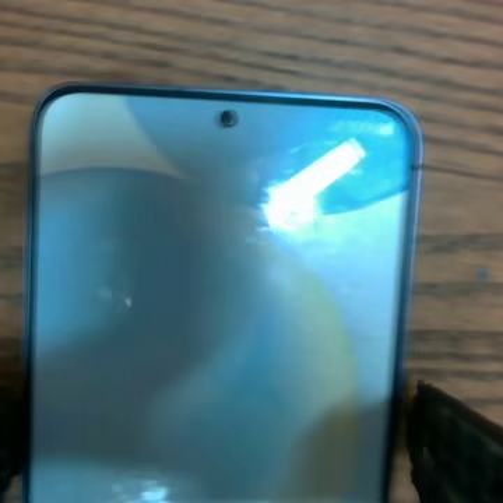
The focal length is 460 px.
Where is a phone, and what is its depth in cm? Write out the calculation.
Pixel: (224, 201)
Opposite edges: (25, 290), (406, 308)
Span in the image = √((406 - 25)² + (308 - 290)²) = 381 px
Physical span ≈ 7.6 cm
Depth = focal length · physical span / span in the image = 460 · 7.6 / 381 = 9.2 cm
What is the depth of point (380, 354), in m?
0.091
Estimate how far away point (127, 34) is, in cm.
9.4
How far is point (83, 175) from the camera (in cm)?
8.6
